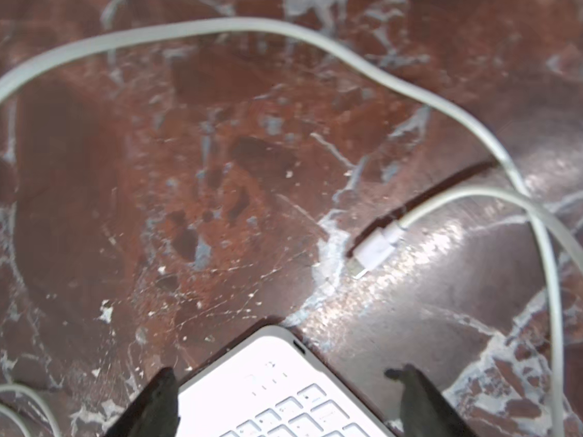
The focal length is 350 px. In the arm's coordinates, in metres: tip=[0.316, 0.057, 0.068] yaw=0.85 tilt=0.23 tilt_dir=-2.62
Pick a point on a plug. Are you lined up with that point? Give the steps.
Plug: pixel (373, 246)
Going straight down, the gripper lands at: (320, 251)
Error right in the picture ≈ 0.022 m
Error up in the picture ≈ 0.008 m
Picture right, in the arm's axes = (cos(yaw), sin(yaw)) = (cos(0.85), sin(0.85)) = (0.660, 0.751)
Picture up, in the arm's axes = (-sin(yaw), cos(yaw)) = (-0.751, 0.660)
Move = error right * picture right + error up * picture up = 0.022 * (0.660, 0.751) + 0.008 * (-0.751, 0.660) = (0.009, 0.022) m
Goal = tip + move = (0.316, 0.057) + (0.009, 0.022) = (0.325, 0.079) m
Length of the move = sqrt(0.009^2 + 0.022^2) = 0.024 m
Lined up (within 0.02 m)? 0.024 >= 0.02, so no
